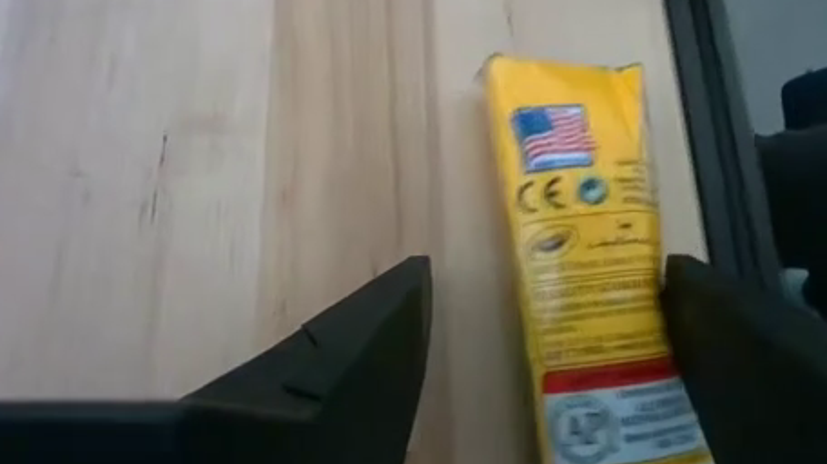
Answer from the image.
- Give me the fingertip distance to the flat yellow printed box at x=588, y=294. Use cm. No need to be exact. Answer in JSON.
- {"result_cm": 1}
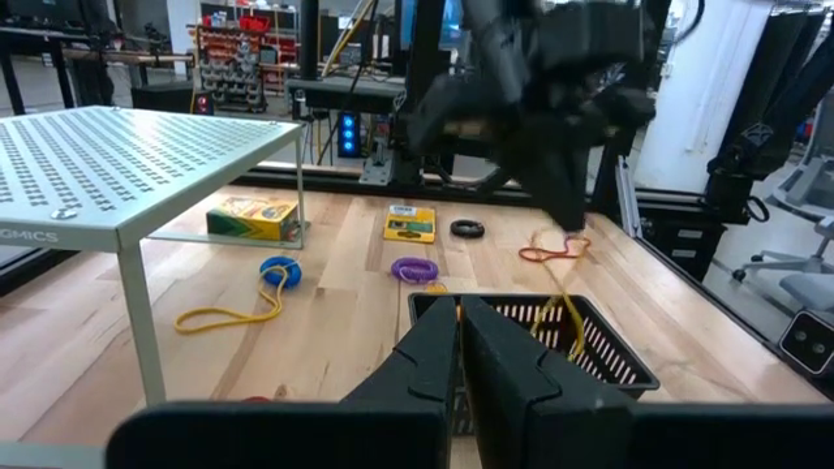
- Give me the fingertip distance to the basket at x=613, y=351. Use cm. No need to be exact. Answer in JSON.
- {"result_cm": 25}
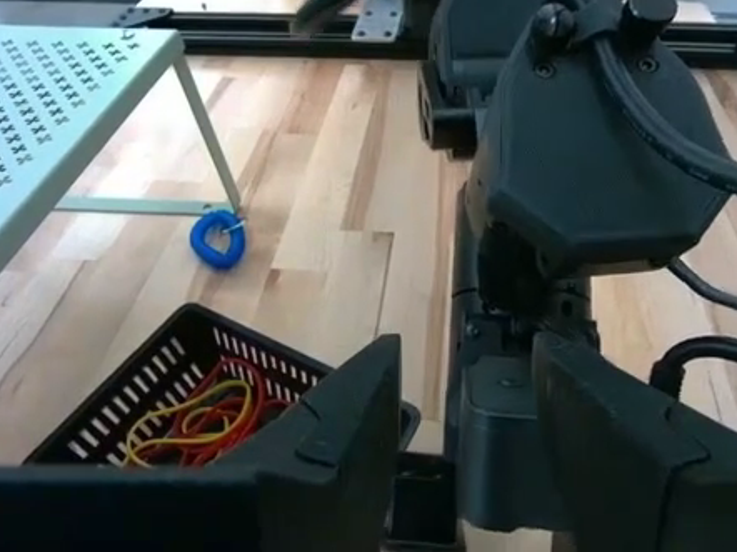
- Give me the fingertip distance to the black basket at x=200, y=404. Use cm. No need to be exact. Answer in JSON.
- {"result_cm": 26}
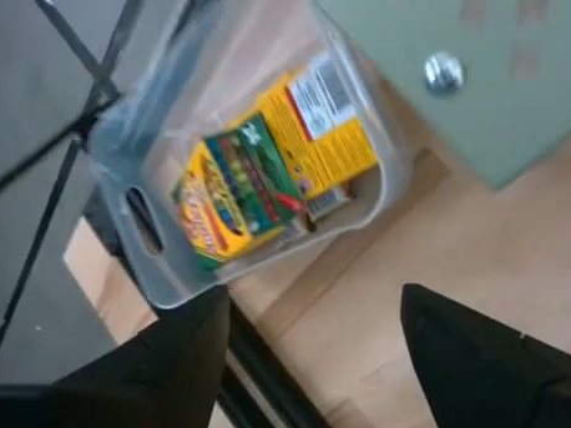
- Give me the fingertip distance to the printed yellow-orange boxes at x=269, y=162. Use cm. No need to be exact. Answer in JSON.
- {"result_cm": 16}
